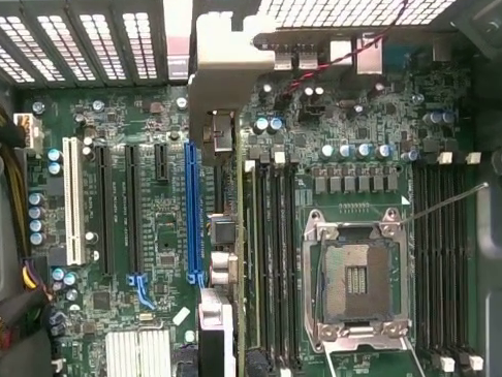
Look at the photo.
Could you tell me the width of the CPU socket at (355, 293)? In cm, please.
7.8 centimetres, roughly.

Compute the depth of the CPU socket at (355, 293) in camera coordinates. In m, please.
Roughly 0.291 metres.

